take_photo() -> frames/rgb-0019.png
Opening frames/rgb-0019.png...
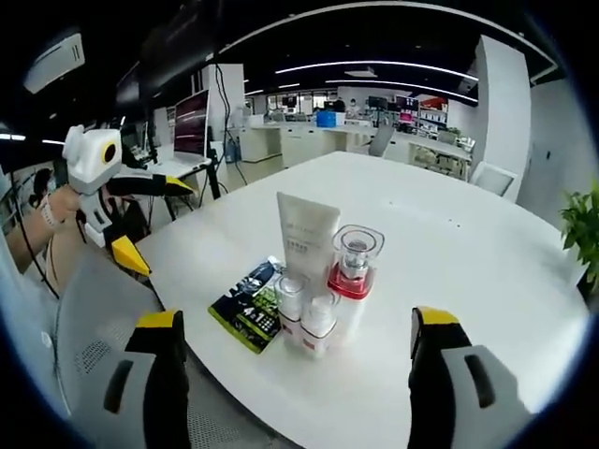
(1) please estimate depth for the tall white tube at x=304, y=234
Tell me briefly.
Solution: Roughly 0.166 m from the viewpoint.
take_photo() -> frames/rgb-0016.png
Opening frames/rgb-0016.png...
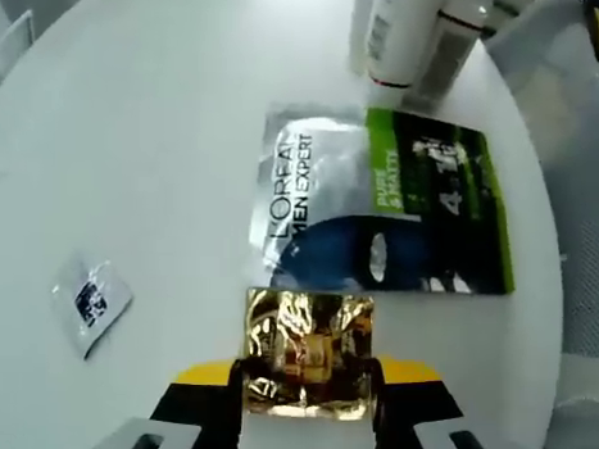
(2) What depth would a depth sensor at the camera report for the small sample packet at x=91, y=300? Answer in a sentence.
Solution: The small sample packet at x=91, y=300 sits about 0.126 m away.
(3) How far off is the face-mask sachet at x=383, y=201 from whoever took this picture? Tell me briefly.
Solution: Estimated at 0.142 m.
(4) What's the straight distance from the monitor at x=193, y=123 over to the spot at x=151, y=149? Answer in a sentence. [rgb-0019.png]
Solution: That's roughly 0.945 m.
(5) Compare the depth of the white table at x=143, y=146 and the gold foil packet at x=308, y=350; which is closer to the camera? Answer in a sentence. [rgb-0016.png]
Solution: The gold foil packet is nearer the lens.
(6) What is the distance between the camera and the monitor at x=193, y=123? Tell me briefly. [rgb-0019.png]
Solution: About 0.535 m.
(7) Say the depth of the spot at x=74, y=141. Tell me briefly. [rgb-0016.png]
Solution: Around 0.172 m.
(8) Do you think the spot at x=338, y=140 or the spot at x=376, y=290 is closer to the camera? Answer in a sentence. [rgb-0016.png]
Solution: It's the spot at x=376, y=290.
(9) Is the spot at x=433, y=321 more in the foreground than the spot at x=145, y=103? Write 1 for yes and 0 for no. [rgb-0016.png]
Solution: 1
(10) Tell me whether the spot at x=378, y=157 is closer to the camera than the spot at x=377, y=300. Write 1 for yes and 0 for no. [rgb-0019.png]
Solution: 0
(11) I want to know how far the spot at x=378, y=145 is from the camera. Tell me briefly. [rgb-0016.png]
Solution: Estimated at 0.154 m.
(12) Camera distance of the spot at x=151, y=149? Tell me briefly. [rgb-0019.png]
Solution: Somewhere near 1.087 m.
